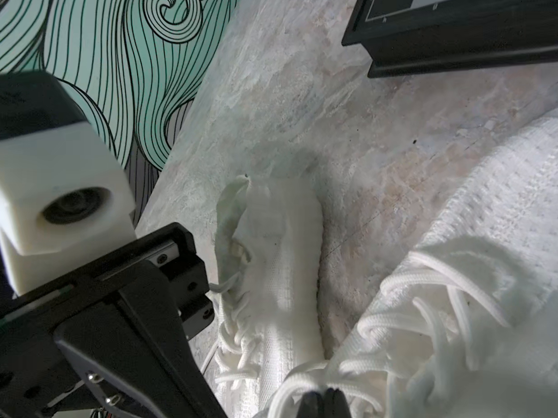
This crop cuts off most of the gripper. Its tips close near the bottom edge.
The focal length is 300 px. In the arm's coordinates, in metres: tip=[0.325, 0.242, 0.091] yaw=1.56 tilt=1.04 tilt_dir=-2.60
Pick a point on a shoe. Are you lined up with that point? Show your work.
Shoe: at (506, 337)
Spot straight below the gripper: (366, 398)
Gap right in the image ≈ 0.045 m
Gap up in the image ≈ 0.020 m
Image right, in the arm's axes = (cos(yaw), sin(yaw)) = (cos(1.56), sin(1.56)) = (0.011, 1.000)
Image up, in the arm's axes = (-sin(yaw), cos(yaw)) = (-1.000, 0.011)
Move = gap right · image right + gap up · image up = 0.045 · (0.011, 1.000) + 0.020 · (-1.000, 0.011) = (-0.020, 0.045) m
New position = tip + move = (0.325, 0.242) + (-0.020, 0.045) = (0.305, 0.287) m
Length of the move = √((-0.020)² + 0.045²) = 0.049 m
Lined up (within 0.02 m)? 0.049 ≥ 0.02, so no
